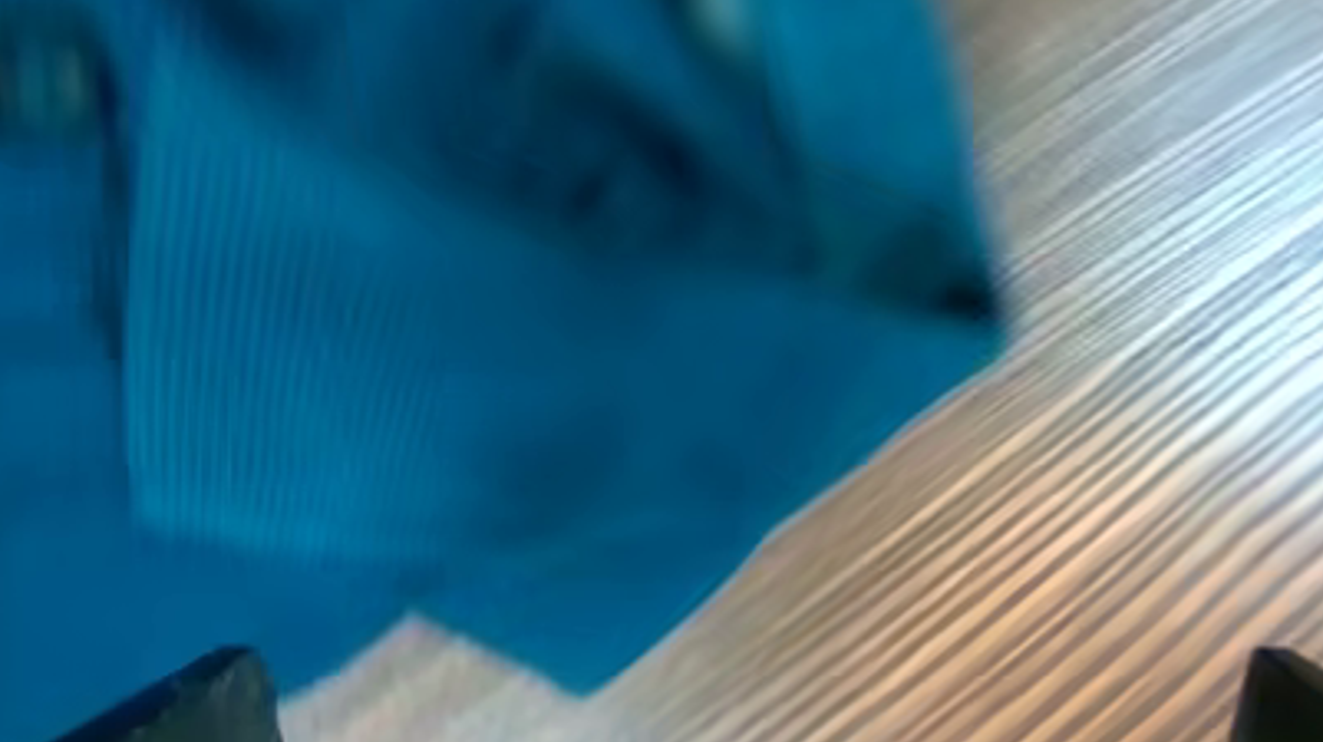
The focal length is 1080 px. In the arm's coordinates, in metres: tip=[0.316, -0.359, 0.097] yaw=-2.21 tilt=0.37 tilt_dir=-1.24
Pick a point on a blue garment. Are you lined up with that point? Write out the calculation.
Blue garment: at (486, 285)
Where the gripper would land: (636, 418)
Offset right in the picture ≈ -0.026 m
Offset up in the picture ≈ 0.025 m
Picture right, in the arm's axes = (cos(yaw), sin(yaw)) = (cos(-2.21), sin(-2.21)) = (-0.597, -0.803)
Picture up, in the arm's axes = (-sin(yaw), cos(yaw)) = (0.803, -0.597)
Move = offset right * picture right + offset up * picture up = -0.026 * (-0.597, -0.803) + 0.025 * (0.803, -0.597) = (0.036, 0.006) m
New position = tip + move = (0.316, -0.359) + (0.036, 0.006) = (0.352, -0.353) m
Length of the move = sqrt(0.036^2 + 0.006^2) = 0.036 m
Lined up (within 0.02 m)? 0.036 >= 0.02, so no
